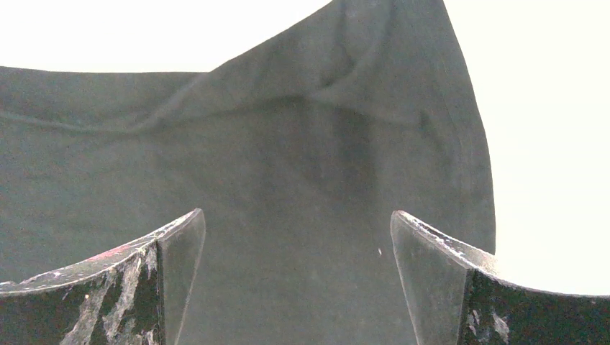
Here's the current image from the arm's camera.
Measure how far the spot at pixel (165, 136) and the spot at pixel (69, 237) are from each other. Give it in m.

about 0.120 metres

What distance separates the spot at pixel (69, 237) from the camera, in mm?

about 248 millimetres

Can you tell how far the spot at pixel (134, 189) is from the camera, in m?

about 0.236 metres

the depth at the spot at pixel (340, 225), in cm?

about 21.9 centimetres

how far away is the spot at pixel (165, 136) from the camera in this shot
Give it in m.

about 0.227 metres

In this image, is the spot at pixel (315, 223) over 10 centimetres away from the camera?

yes

